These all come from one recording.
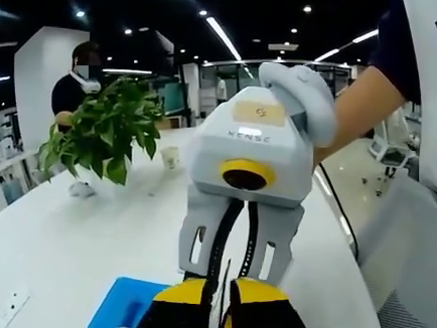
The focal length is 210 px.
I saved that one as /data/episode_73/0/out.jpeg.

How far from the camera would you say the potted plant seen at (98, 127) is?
approx. 45.2 cm

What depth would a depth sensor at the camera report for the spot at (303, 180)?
approx. 10.7 cm

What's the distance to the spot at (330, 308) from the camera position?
approx. 21.0 cm

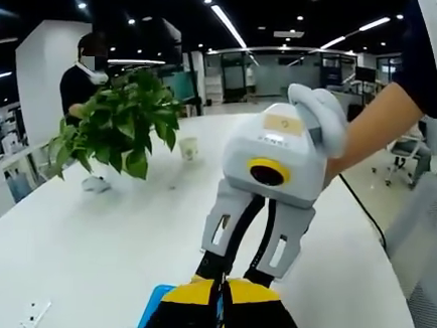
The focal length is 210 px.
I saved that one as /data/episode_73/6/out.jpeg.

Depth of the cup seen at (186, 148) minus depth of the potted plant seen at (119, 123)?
approx. 30.3 cm

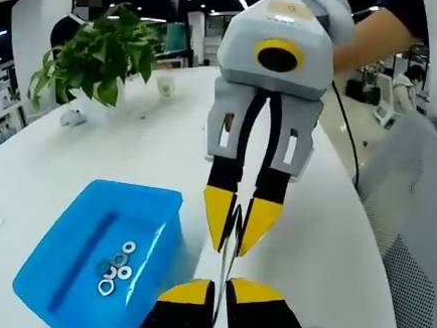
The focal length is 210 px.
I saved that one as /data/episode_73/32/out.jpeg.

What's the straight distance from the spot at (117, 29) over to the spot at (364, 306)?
approx. 71.5 cm

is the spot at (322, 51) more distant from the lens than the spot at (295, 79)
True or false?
false

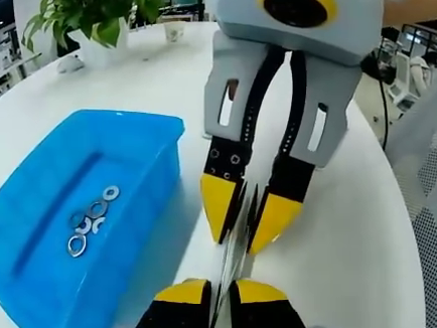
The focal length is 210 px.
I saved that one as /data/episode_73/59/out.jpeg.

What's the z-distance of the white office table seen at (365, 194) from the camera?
approx. 17.5 cm

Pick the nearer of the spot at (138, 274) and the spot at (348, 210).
the spot at (138, 274)

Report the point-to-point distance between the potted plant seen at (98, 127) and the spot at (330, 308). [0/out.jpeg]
approx. 58.4 cm

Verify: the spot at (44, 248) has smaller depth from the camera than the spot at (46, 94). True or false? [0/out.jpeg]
true

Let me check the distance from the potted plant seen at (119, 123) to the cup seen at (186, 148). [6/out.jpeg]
approx. 32.4 cm

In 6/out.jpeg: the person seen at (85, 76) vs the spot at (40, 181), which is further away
the spot at (40, 181)

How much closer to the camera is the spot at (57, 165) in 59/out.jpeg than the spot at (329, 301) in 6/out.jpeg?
6.1 cm

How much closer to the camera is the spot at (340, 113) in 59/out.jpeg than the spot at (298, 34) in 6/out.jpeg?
449.5 cm

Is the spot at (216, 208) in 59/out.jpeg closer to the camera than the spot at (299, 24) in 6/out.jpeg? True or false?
true

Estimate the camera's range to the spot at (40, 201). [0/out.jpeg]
approx. 60.0 cm

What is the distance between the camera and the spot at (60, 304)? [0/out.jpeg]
approx. 21.9 cm

